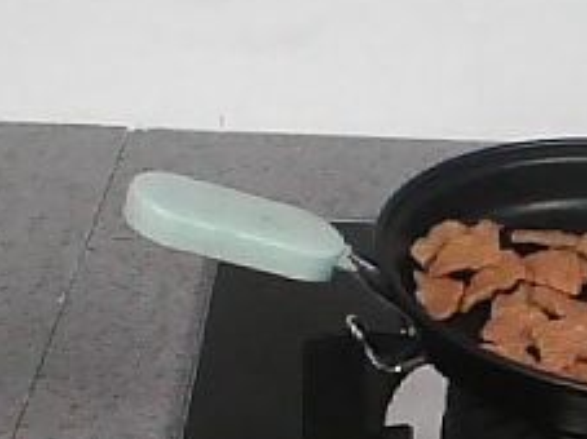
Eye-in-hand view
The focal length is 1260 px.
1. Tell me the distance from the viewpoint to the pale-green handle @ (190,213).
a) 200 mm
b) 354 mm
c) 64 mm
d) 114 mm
b
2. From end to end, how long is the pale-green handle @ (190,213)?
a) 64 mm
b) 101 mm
a
